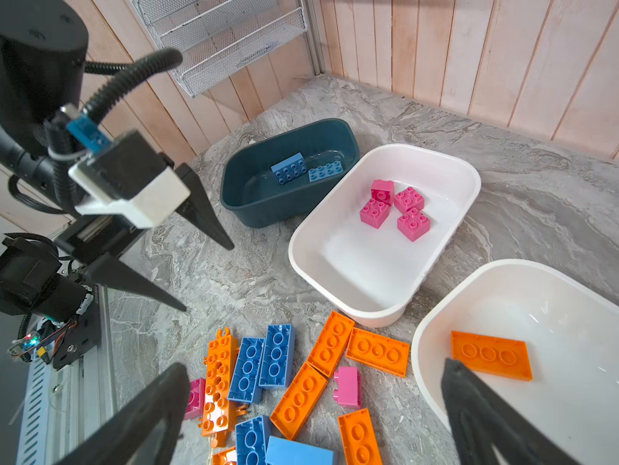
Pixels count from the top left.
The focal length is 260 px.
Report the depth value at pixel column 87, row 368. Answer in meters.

0.396

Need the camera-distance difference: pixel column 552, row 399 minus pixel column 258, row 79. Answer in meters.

-0.518

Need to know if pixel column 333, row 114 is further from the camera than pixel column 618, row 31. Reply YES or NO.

YES

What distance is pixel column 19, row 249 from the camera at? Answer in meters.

0.370

